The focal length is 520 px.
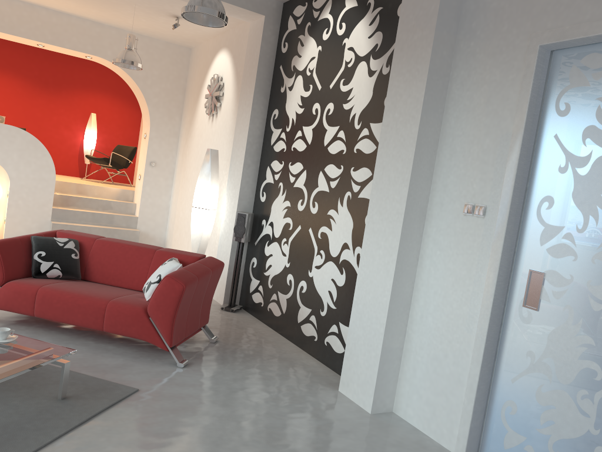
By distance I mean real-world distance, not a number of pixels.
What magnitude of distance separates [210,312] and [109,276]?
52.9 inches

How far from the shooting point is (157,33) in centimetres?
805

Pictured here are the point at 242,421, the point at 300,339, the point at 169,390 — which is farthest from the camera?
the point at 300,339

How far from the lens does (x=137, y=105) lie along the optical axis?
1127 centimetres

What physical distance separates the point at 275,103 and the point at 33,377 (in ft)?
12.1

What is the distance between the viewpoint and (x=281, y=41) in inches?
229

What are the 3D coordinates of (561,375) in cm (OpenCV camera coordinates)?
(138, 80, 277)

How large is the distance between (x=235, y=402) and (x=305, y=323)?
147cm

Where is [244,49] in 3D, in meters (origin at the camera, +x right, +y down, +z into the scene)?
(-0.72, -2.27, 6.72)

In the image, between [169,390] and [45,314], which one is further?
[45,314]

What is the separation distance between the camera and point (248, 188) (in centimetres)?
598

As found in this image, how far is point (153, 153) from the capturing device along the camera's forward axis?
340 inches

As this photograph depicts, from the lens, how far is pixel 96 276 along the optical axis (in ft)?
15.3

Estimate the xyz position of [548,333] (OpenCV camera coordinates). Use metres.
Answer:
(1.36, 0.59, 2.85)

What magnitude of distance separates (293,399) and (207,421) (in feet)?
2.39

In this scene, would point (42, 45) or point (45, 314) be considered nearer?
point (45, 314)

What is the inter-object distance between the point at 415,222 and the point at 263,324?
2484 millimetres

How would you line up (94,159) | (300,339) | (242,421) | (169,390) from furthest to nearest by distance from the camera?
1. (94,159)
2. (300,339)
3. (169,390)
4. (242,421)

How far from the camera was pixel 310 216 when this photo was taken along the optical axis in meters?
4.94

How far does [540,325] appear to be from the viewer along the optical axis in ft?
9.52

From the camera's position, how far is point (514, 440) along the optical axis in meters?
2.97

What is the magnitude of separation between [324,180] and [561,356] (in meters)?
2.57
